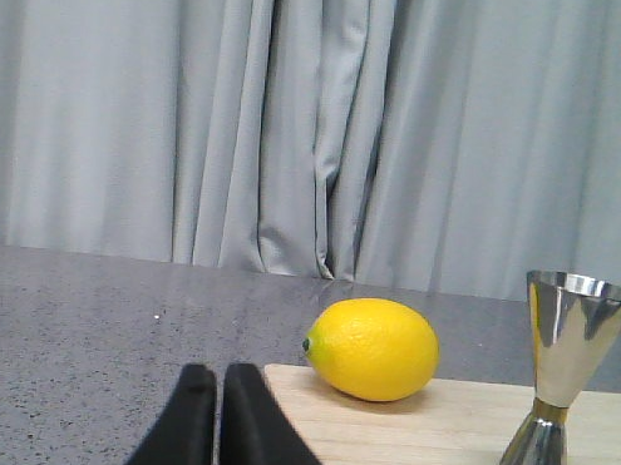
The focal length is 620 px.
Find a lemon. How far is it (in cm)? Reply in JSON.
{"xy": [371, 349], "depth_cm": 37.4}
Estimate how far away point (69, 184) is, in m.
0.739
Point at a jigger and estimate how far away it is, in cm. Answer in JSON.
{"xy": [556, 401], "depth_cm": 29.4}
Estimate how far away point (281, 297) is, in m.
0.672
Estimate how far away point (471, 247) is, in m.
0.820
